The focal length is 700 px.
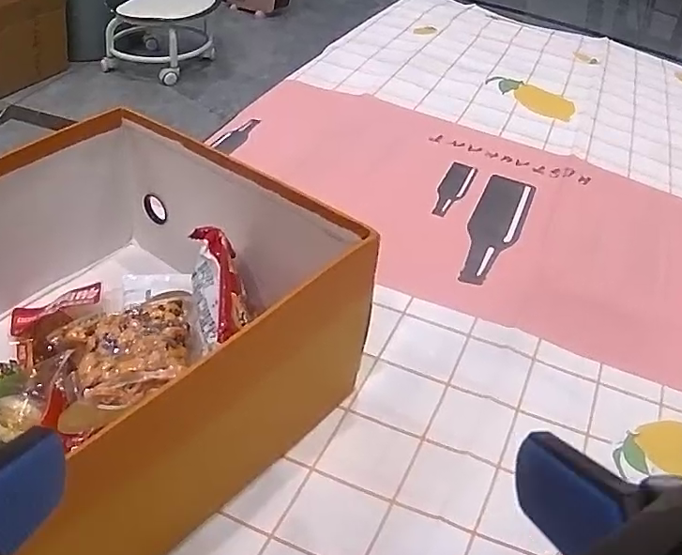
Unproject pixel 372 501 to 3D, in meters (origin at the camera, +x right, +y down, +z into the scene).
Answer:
(0.017, 0.113, 0.343)

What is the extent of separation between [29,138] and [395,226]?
1.134m

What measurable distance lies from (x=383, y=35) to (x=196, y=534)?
2.379ft

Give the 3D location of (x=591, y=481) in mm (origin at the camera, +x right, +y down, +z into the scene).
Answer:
(38, 30, 97)

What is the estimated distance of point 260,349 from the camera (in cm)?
28.8

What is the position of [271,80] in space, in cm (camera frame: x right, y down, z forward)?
(-17.0, -49.0, 169.5)

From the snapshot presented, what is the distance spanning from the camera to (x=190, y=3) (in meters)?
1.605

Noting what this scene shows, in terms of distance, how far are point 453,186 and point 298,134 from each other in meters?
0.156

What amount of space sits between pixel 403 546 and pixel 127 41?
1634 millimetres

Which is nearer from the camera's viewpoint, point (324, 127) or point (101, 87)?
point (324, 127)

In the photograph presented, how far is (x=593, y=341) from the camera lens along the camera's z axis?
45.1 cm

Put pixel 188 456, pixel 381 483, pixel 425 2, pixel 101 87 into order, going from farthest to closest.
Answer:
1. pixel 101 87
2. pixel 425 2
3. pixel 381 483
4. pixel 188 456

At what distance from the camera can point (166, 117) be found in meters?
1.492

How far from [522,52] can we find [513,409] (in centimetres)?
62.8

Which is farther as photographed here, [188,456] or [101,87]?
[101,87]

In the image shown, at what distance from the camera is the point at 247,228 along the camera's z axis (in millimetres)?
371

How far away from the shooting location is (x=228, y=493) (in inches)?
12.83

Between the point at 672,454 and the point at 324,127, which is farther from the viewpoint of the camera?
the point at 324,127

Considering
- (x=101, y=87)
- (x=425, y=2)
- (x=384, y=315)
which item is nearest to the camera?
(x=384, y=315)

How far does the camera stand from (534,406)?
40.3 centimetres

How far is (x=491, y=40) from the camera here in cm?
91.0

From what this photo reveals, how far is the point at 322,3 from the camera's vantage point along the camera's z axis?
225.9cm

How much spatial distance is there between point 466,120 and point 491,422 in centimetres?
39.2
